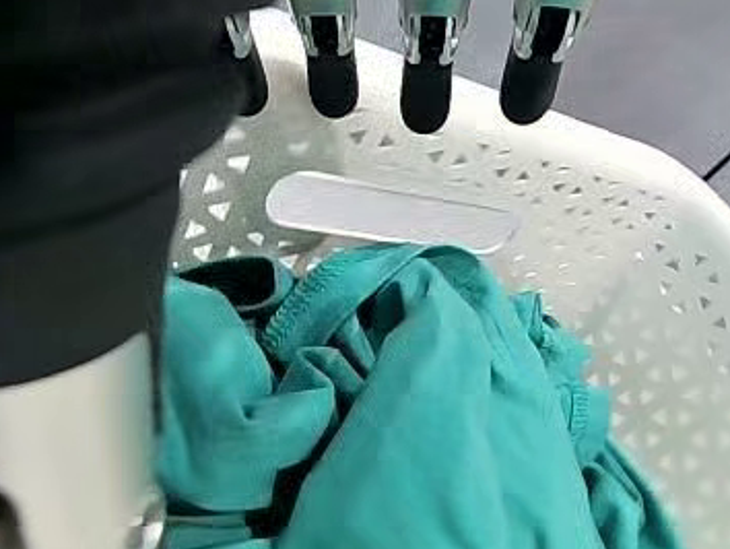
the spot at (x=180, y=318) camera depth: 18.0 cm
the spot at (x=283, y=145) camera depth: 21.9 cm
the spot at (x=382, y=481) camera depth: 17.0 cm
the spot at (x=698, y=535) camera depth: 26.6 cm
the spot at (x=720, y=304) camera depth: 27.1 cm
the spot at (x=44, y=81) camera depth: 4.5 cm
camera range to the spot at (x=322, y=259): 24.3 cm
